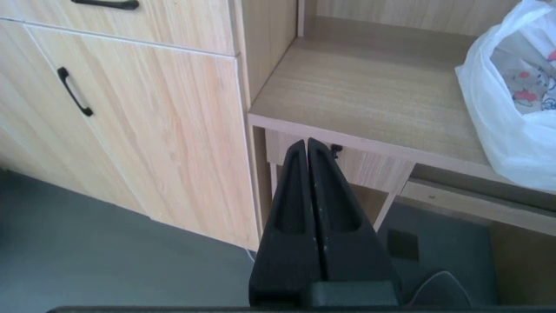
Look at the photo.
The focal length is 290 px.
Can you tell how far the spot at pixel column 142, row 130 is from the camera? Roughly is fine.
about 66 cm
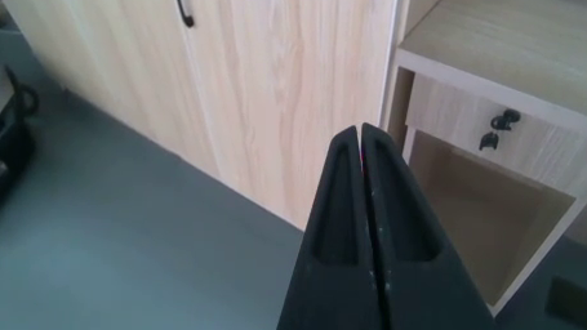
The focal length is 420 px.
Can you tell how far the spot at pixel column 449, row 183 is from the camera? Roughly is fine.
about 106 cm
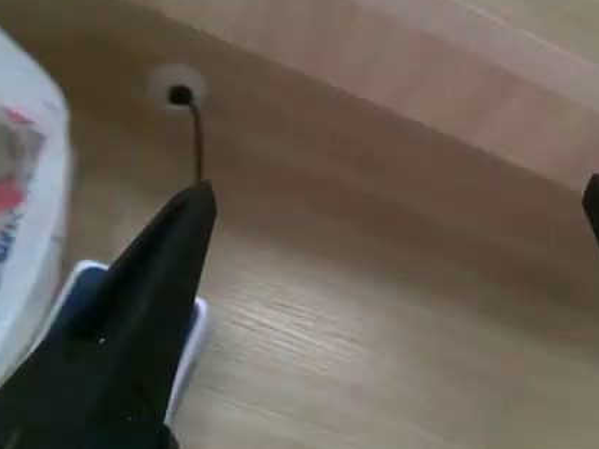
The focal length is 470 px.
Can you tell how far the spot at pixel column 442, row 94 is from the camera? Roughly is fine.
about 49 cm
